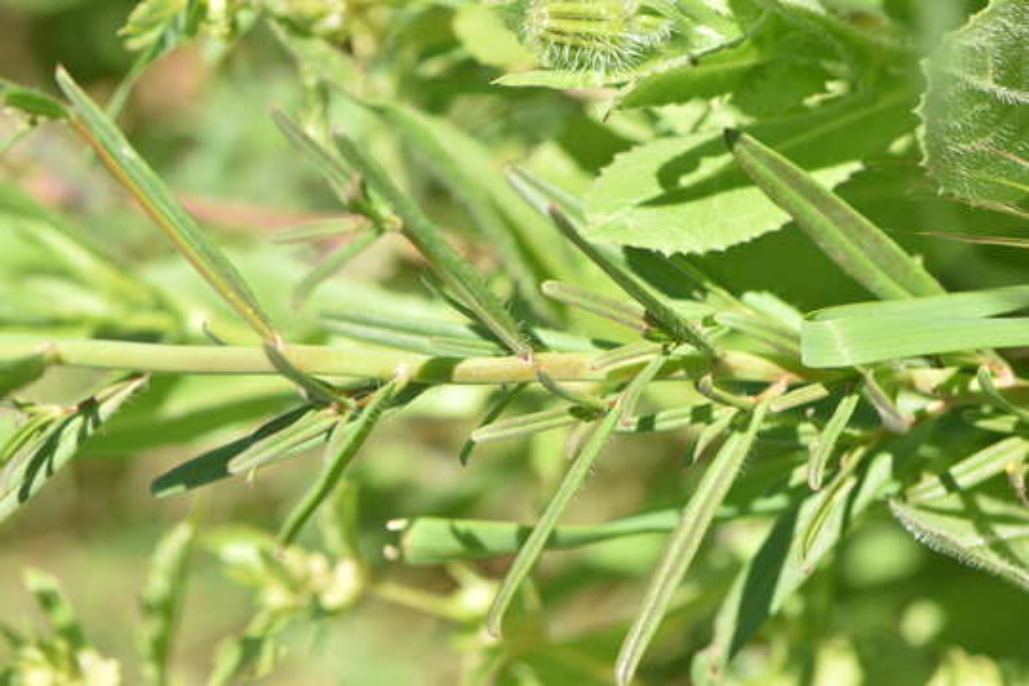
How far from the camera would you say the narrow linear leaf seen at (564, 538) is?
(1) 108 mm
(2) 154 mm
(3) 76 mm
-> (2) 154 mm
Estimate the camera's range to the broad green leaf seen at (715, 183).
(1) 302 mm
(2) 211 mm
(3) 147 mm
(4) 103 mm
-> (3) 147 mm
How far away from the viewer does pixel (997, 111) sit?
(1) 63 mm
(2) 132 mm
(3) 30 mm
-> (2) 132 mm
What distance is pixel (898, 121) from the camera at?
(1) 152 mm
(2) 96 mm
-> (1) 152 mm
